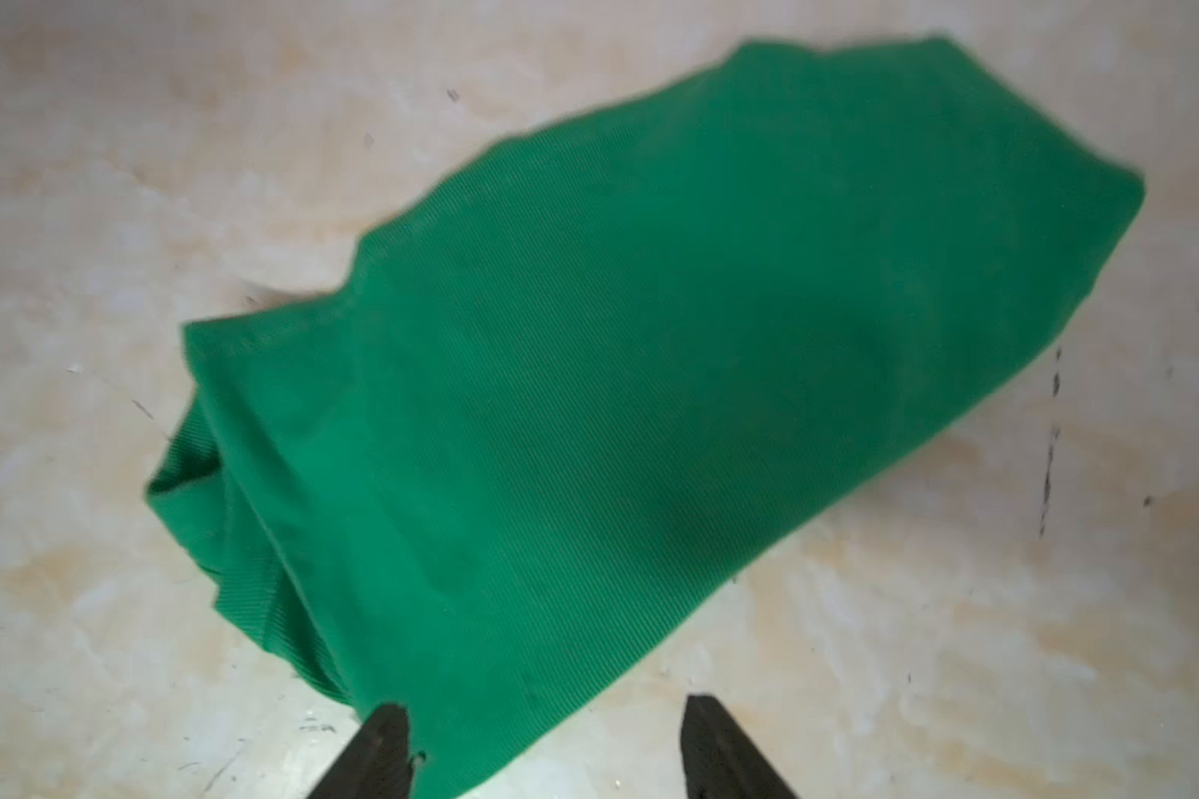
Before I do anything, I need to know how wide the green cloth is. Give it in millimetres. Roughly is fine. Use a full sentence.
The physical width of the green cloth comes out to 193 millimetres.

What length does the green cloth have? Give it in millimetres. Roughly is fine. Use a full sentence.
Judging from the image, the green cloth is about 343 millimetres long.

Where along the depth axis is the green cloth, counting from the camera? Give it in millimetres. Roughly is fine. Use a full sentence.
The image puts the green cloth at a depth of 197 millimetres.

